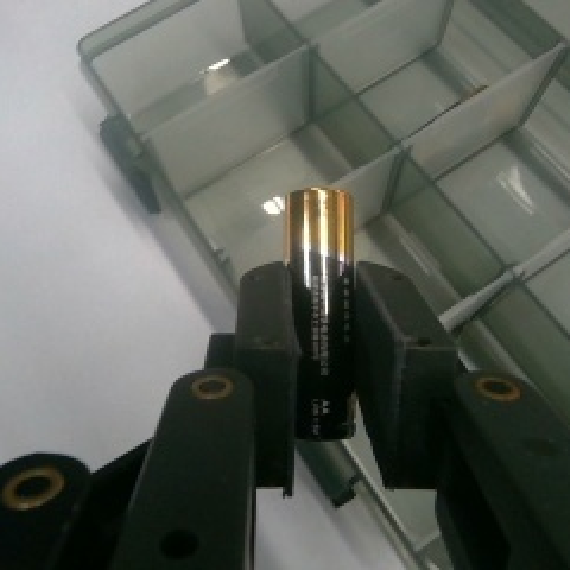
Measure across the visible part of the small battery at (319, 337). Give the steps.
Physical span ≈ 4.7 cm
Opposite edges: (319, 188), (319, 438)
Apparent span = 438 - 188 = 250 px
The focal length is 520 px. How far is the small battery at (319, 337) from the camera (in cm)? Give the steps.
Distance = focal length × physical span / apparent span = 520 × 4.7 / 250 = 9.8 cm
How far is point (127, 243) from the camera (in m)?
0.196
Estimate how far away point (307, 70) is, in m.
0.175
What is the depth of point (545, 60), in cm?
15.8
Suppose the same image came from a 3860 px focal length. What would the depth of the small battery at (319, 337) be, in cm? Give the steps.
Distance = focal length × physical span / apparent span = 3860 × 4.7 / 250 = 72.6 cm
